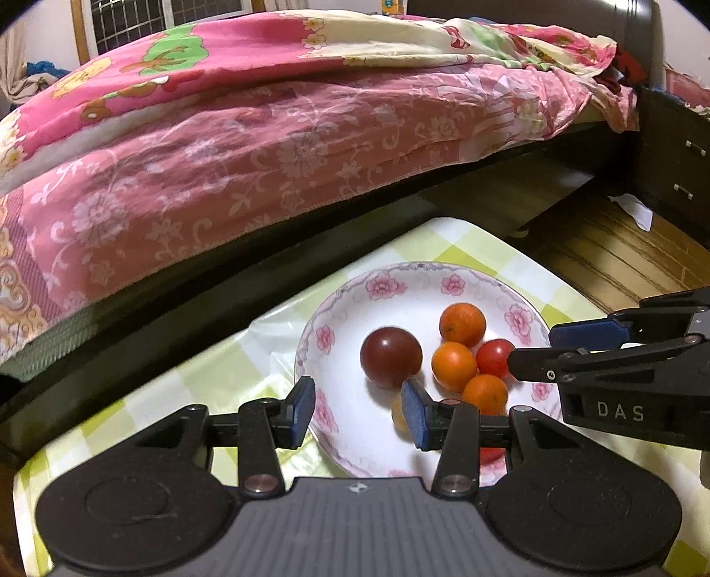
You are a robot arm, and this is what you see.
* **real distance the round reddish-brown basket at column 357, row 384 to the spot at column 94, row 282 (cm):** Not in frame
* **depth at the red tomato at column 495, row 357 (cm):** 20
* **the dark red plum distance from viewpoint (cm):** 20
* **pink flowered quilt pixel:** column 266, row 147
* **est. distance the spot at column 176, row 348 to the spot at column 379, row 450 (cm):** 18
